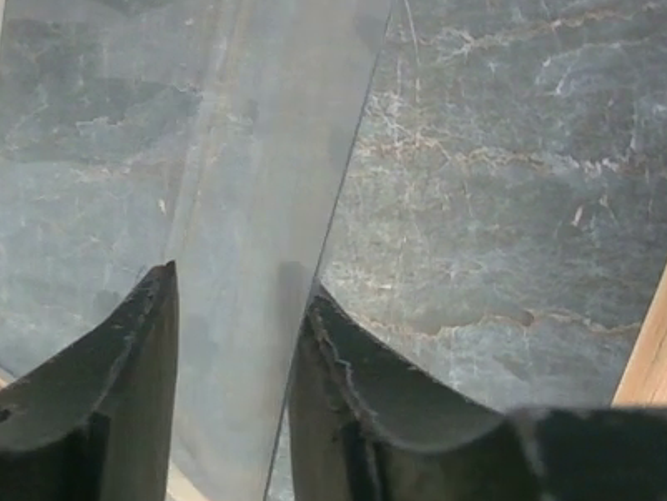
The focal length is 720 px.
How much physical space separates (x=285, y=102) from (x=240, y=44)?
3.0 cm

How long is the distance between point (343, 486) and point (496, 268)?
0.174m

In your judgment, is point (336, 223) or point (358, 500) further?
point (336, 223)

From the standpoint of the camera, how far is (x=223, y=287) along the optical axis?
0.280 meters

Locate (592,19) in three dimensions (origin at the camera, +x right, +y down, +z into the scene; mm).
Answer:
(71, -65, 207)

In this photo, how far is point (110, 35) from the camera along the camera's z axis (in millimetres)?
290

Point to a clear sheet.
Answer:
(268, 130)

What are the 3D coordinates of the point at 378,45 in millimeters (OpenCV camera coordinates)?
(14, -68, 236)

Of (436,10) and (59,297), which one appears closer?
(436,10)

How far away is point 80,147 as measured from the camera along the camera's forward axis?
30.8 cm

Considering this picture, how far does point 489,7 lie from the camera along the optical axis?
0.717ft

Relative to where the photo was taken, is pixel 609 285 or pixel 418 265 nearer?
pixel 609 285

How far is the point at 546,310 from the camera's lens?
22.7cm

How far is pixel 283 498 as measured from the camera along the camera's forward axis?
283 mm

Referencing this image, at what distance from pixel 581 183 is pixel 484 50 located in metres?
0.048

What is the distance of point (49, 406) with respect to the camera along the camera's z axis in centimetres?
7.4

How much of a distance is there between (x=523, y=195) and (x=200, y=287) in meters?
0.129

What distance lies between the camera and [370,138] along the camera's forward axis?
0.244 meters
